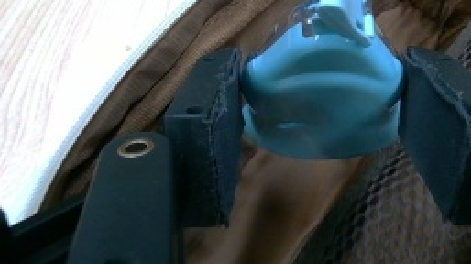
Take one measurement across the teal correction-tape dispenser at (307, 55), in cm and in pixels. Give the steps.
Real span ≈ 3.3 cm
Endpoints: (261, 55), (391, 55)
Span in the image = 391 − 261 = 130 px
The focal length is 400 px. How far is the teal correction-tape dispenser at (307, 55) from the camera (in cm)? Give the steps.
Depth = focal length × real span / span in the image = 400 × 3.3 / 130 = 10.2 cm
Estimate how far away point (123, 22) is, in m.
0.225
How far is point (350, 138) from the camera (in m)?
0.113
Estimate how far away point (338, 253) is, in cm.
12.6
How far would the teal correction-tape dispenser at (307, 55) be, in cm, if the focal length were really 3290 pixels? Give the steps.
Depth = focal length × real span / span in the image = 3290 × 3.3 / 130 = 83.5 cm
